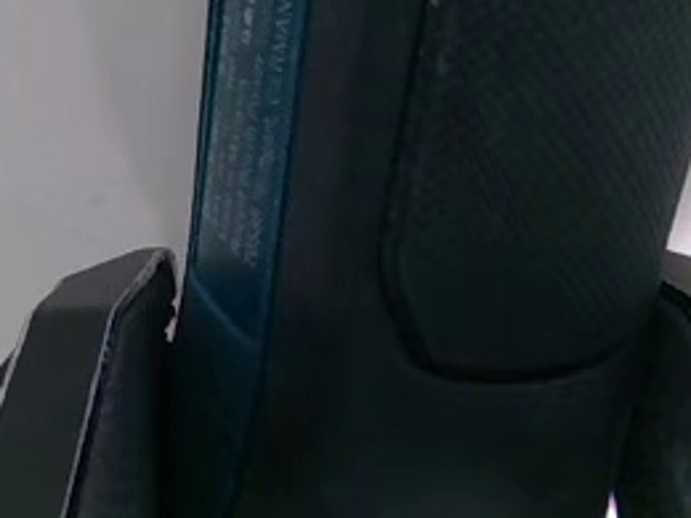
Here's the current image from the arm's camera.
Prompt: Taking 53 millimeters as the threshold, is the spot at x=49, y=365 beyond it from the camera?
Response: yes

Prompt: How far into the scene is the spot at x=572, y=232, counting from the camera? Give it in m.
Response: Around 0.07 meters.

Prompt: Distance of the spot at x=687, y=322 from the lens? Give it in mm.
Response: It's 79 millimeters away.

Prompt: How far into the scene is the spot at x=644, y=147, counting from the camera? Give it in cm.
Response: Depth: 7 centimeters.

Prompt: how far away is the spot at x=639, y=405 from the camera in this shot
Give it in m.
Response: It's roughly 0.09 meters from the lens.

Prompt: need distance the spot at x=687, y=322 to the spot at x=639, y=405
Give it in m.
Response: Roughly 0.01 meters.

